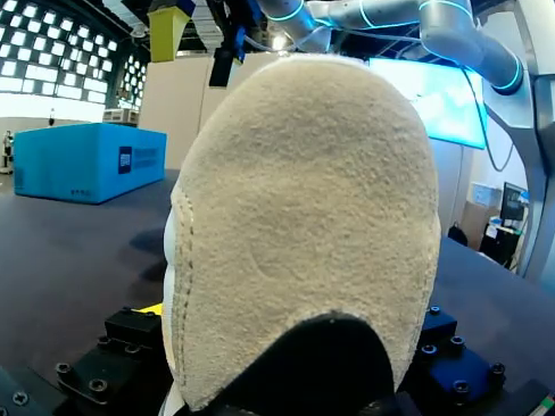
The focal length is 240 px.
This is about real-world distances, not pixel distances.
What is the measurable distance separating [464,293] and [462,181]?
2.807 metres

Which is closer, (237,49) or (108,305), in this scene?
(108,305)

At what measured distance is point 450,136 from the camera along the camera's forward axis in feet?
4.659

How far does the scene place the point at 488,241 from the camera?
1667 mm

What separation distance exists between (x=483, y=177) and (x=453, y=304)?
3.004m

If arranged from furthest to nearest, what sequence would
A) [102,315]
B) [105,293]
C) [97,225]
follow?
1. [97,225]
2. [105,293]
3. [102,315]

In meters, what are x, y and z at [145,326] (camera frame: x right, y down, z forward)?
(-0.044, 0.039, 0.063)

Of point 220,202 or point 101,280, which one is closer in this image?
point 220,202

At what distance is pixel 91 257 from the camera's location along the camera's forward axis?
17.6 cm

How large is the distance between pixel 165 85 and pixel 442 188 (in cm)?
324.4

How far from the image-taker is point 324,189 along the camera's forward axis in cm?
4.9

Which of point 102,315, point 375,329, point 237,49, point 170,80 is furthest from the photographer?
point 170,80

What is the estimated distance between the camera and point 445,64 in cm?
132.5

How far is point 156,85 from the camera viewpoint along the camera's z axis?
219.8 cm

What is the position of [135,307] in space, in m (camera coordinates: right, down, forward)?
(-0.096, 0.067, 0.132)

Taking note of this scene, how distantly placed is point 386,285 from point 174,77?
281.7 cm

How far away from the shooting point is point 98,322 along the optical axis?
4.17 inches

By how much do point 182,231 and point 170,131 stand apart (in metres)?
2.684

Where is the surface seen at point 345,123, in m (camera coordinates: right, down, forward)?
(0.014, -0.018, 0.048)

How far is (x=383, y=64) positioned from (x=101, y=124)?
2.101 m

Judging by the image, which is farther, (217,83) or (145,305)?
(217,83)

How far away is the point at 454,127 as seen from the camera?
4.557 feet

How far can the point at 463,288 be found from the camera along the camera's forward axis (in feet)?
0.620
